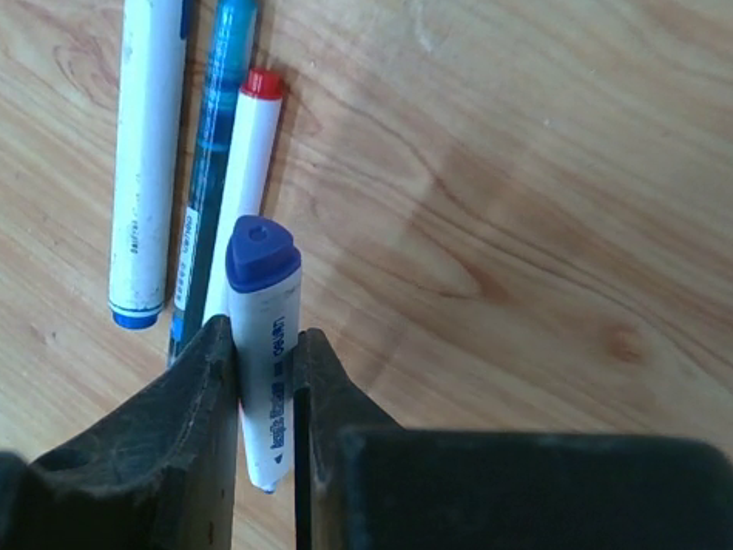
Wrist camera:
The pens at pixel (148, 105) are at a depth of 15.2 centimetres.
As the crow flies, the pens at pixel (148, 105) to the spot at pixel (314, 243) is 5.2 centimetres.
The distance from the camera to the spot at pixel (570, 425) comes out to 15.6 centimetres.
The depth at the spot at pixel (395, 289) is 16.0 centimetres.
Measured from the camera, the farther of the spot at pixel (6, 129) and the spot at pixel (500, 380) is the spot at pixel (6, 129).
As for the spot at pixel (630, 221) and the spot at pixel (314, 243), the farther away is the spot at pixel (314, 243).
The distance of the spot at pixel (395, 289) from the spot at pixel (500, 380) is about 3.2 centimetres.
